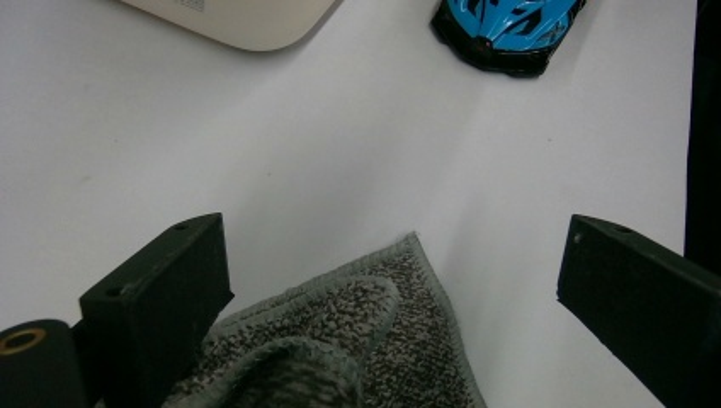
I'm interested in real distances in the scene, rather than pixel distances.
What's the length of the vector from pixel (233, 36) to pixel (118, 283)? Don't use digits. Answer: Eighteen centimetres.
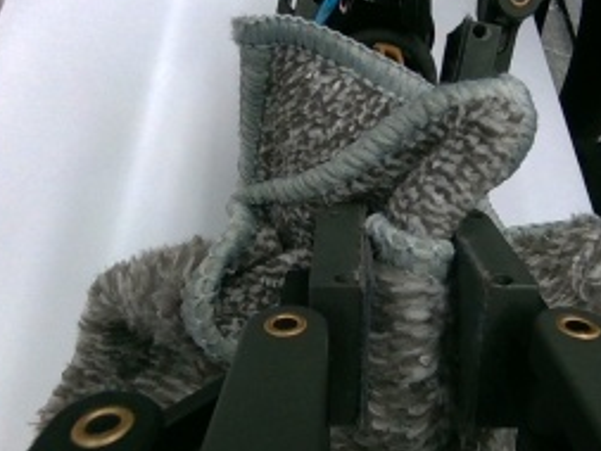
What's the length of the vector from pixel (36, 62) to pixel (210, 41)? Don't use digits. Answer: Eight centimetres.
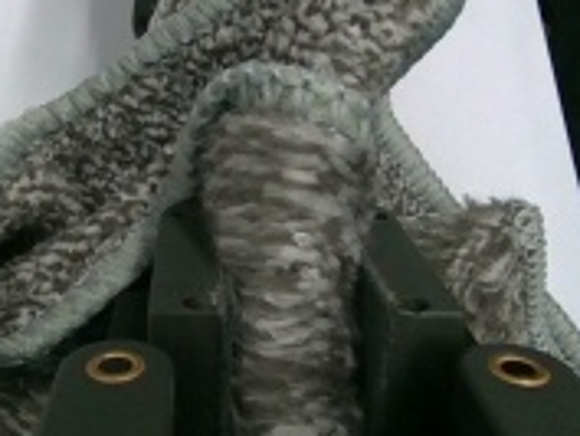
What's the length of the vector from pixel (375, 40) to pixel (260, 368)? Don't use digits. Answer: Five centimetres.
